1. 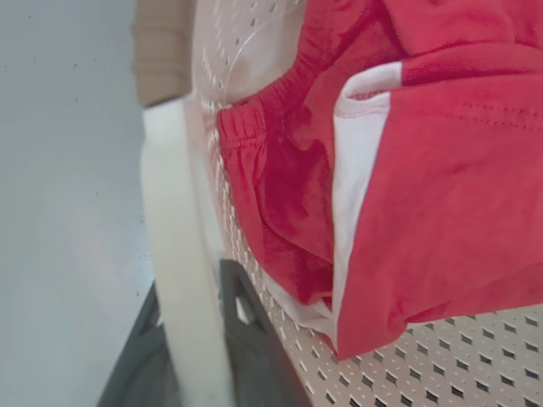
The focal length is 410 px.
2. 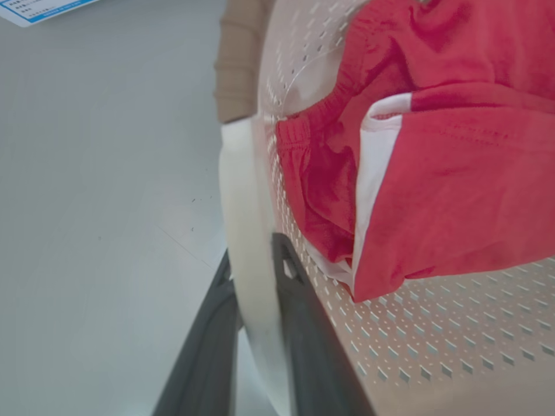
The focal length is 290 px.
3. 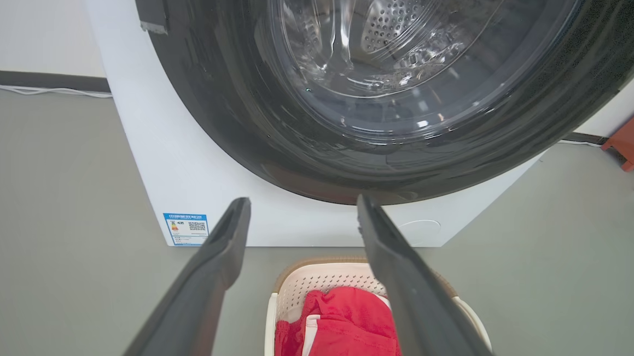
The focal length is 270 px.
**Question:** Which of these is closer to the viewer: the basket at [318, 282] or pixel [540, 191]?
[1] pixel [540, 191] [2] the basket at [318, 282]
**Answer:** 2

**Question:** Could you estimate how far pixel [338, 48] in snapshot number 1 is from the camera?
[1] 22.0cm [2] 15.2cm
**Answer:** 2

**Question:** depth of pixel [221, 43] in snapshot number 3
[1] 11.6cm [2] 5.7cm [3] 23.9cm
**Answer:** 3

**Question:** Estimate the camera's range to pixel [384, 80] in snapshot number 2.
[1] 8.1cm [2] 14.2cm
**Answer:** 2

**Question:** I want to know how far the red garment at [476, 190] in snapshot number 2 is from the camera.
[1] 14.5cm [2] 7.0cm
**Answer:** 1

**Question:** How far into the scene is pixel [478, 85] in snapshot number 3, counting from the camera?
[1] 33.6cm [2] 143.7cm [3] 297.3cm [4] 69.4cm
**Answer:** 1

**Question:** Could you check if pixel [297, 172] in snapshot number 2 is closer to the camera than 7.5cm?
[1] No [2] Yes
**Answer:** 1

